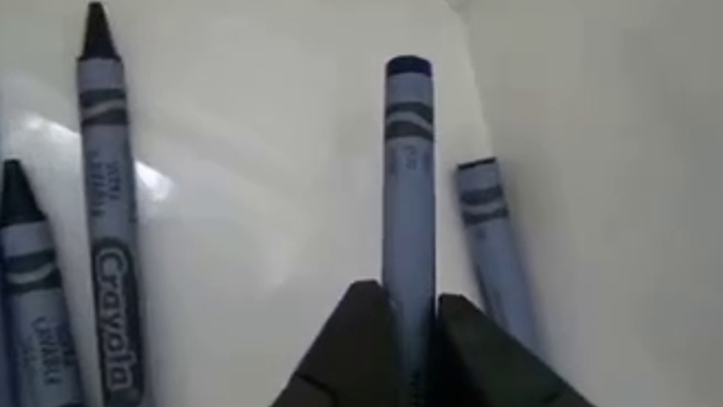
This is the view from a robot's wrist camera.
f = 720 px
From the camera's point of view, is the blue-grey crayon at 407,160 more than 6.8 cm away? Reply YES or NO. YES
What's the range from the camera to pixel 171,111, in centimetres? 13.2 cm
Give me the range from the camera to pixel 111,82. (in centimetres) 12.5 cm
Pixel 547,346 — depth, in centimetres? 13.9 cm
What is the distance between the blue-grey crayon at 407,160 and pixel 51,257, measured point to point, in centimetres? 6.3 cm
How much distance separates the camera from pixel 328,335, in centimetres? 8.6 cm
